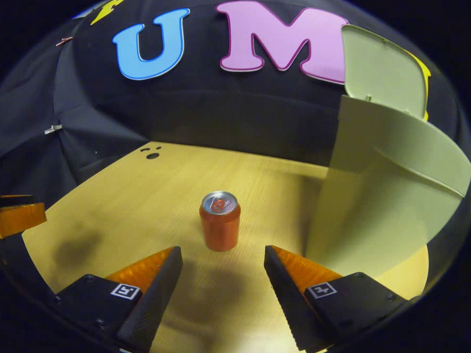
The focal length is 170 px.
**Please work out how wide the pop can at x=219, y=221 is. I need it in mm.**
54 mm

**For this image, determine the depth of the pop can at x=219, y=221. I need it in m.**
0.228 m

